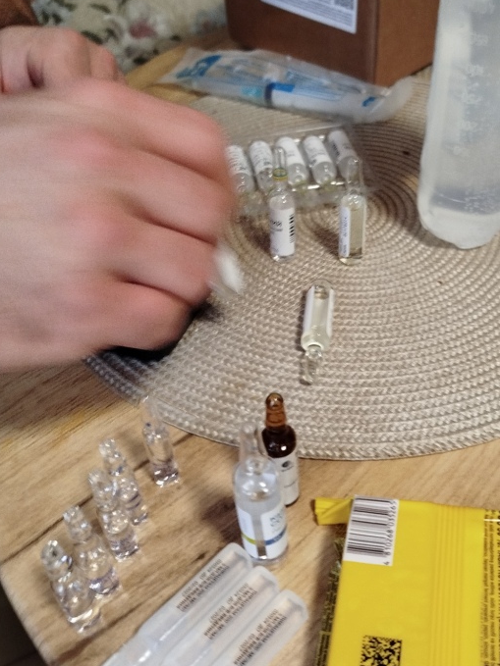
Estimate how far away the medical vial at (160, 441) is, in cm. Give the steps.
Edges: (145, 396), (169, 486)
Physical span ≈ 4.0 cm
Span in the image = sqrt((169 - 145)^2 + (486 - 396)^2) = 93 px
Focal length ≈ 700 px
Distance from the camera = focal length * physical span / span in the image = 700 * 4.0 / 93 = 30.1 cm
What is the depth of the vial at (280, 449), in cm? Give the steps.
Edges: (266, 398), (298, 496)
Physical span ≈ 4.3 cm
Span in the image = sqrt((298 - 266)^2 + (496 - 398)^2) = 103 px
Distance from the camera = focal length * physical span / span in the image = 700 * 4.3 / 103 = 29.2 cm
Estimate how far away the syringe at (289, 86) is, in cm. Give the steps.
Edges: (180, 62), (403, 105)
Physical span ≈ 19.1 cm
Span in the image = sqrt((403 - 180)^2 + (105 - 62)^2) = 227 px
Distance from the camera = focal length * physical span / span in the image = 700 * 19.1 / 227 = 58.9 cm
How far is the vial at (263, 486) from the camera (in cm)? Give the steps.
Edges: (245, 426), (270, 562)
Physical span ≈ 5.3 cm
Span in the image = sqrt((270 - 245)^2 + (562 - 426)^2) = 138 px
Distance from the camera = focal length * physical span / span in the image = 700 * 5.3 / 138 = 26.9 cm
